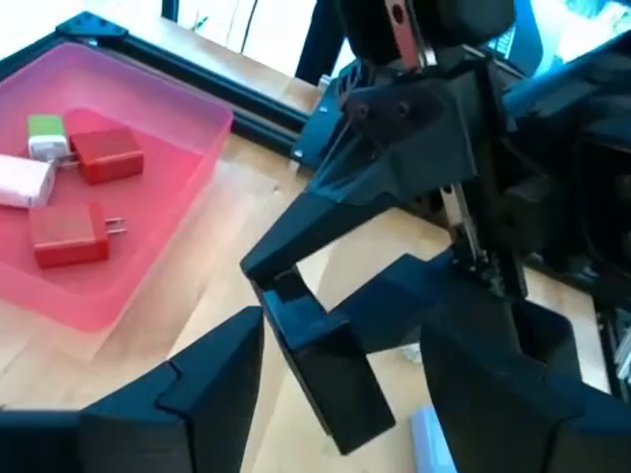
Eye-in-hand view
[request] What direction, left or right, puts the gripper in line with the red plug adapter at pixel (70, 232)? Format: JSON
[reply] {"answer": "left"}
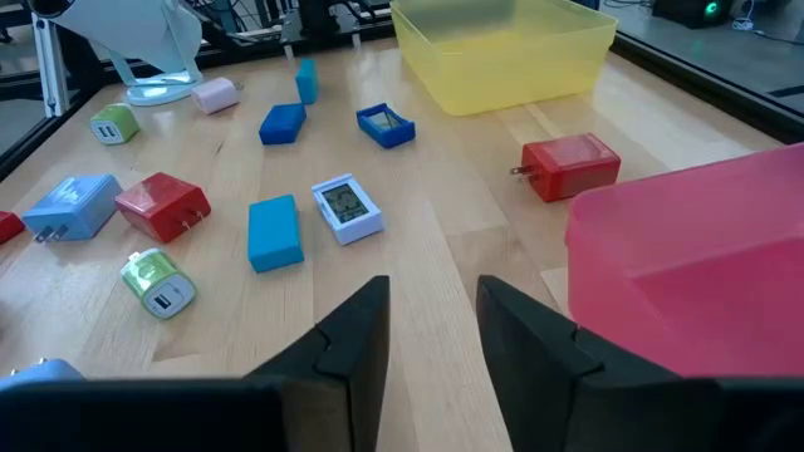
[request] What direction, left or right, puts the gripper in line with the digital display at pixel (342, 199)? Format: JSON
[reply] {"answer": "left"}
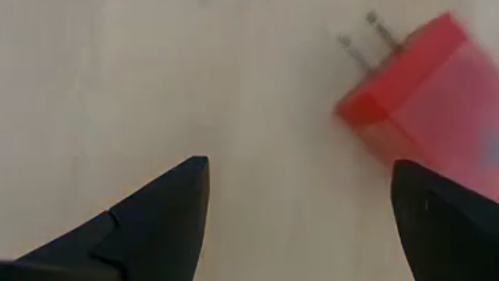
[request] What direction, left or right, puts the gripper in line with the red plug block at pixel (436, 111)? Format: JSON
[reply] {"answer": "right"}
